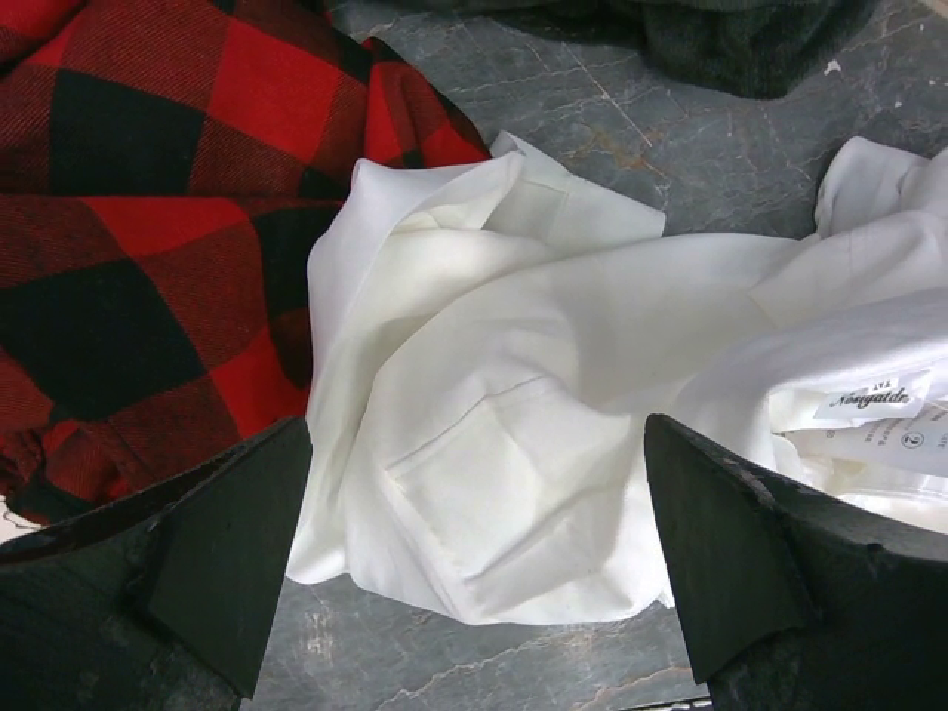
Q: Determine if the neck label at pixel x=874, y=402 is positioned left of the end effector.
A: No
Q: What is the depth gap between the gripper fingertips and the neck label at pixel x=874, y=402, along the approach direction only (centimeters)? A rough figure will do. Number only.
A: 3
